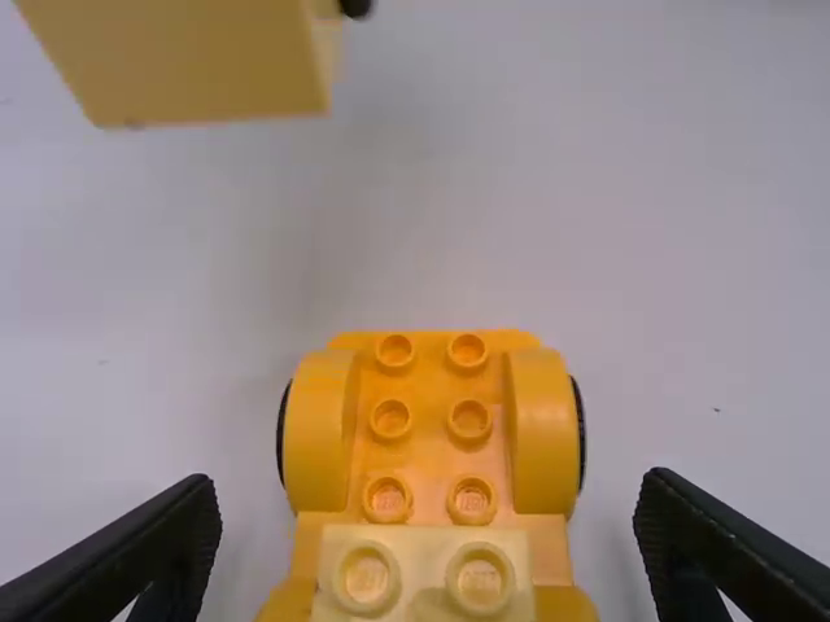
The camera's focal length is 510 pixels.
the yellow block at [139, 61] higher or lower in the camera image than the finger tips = Higher.
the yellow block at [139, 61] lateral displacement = Left 3 cm.
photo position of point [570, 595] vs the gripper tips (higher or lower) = Lower.
